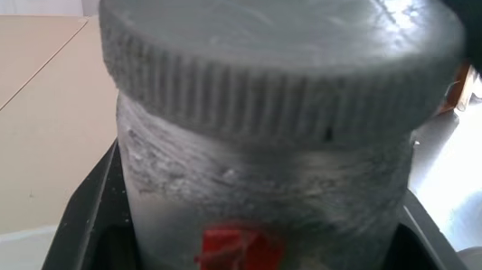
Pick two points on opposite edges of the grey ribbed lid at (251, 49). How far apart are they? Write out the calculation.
Real size ~ 5.6 cm
Endpoints: (102, 40), (458, 62)
Size in pixels = sqrt((458 - 102)**2 + (62 - 40)**2) = 357 px
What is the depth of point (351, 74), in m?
0.048
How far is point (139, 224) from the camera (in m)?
0.062
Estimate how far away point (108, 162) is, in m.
0.076
